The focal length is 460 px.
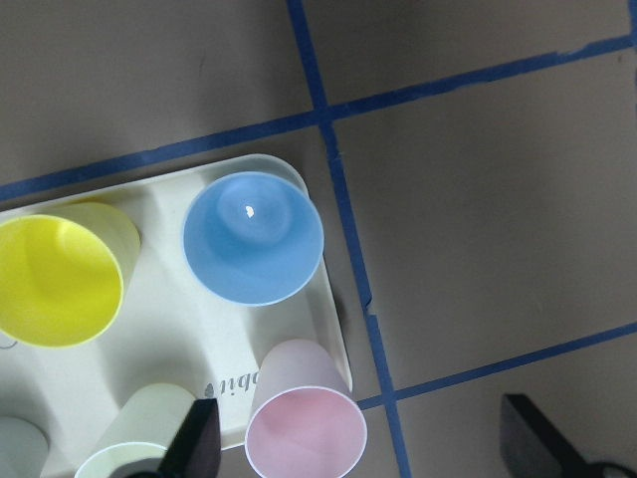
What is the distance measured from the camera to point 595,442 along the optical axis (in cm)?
43.3

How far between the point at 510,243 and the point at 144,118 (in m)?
0.29

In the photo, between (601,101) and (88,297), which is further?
(601,101)

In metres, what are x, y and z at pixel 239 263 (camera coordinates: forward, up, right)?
(0.306, -0.015, -0.054)

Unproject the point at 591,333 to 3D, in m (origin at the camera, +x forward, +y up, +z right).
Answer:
(0.400, -0.080, 0.234)

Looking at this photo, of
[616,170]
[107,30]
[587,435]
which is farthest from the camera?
[587,435]

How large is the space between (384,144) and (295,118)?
6.7 centimetres

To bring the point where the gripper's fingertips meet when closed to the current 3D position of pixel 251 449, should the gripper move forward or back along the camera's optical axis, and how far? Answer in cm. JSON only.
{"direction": "forward", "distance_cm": 13.5}

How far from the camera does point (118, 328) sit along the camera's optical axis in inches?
13.42

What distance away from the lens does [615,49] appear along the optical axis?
0.34 meters

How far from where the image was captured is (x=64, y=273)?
1.007ft

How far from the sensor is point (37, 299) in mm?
269

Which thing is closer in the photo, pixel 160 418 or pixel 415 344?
pixel 160 418

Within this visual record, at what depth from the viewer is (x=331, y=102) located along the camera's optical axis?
0.32 meters

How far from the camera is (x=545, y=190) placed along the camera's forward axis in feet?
1.18

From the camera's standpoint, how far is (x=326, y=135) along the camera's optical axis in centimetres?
32.6

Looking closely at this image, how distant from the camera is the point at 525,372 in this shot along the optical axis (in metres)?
0.40

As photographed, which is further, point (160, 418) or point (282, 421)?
point (282, 421)

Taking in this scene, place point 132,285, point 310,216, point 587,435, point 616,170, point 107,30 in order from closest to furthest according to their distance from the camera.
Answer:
1. point 310,216
2. point 107,30
3. point 132,285
4. point 616,170
5. point 587,435

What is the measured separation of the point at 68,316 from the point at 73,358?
89mm

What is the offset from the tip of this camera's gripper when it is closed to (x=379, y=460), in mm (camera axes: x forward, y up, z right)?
(247, -137, 39)

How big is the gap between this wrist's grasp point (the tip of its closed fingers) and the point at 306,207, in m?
0.13

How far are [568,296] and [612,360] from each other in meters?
0.08

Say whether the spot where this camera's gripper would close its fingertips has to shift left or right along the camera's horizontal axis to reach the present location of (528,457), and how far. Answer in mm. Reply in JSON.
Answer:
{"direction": "right", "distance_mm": 44}

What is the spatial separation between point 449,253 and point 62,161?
28.5 centimetres

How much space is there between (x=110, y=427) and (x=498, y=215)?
0.32 metres

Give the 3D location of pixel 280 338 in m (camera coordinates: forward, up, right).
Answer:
(0.361, -0.076, -0.032)
